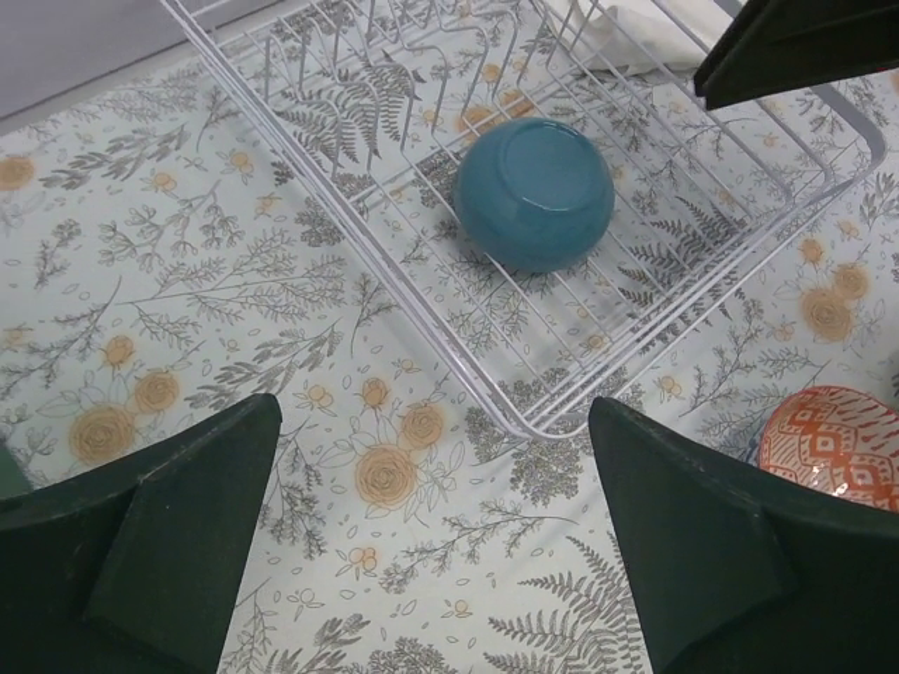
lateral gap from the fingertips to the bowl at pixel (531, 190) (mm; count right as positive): 61
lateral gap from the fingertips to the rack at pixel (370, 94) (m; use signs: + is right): -0.06
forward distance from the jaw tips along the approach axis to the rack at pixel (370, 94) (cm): 36
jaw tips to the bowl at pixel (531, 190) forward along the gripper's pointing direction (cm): 22
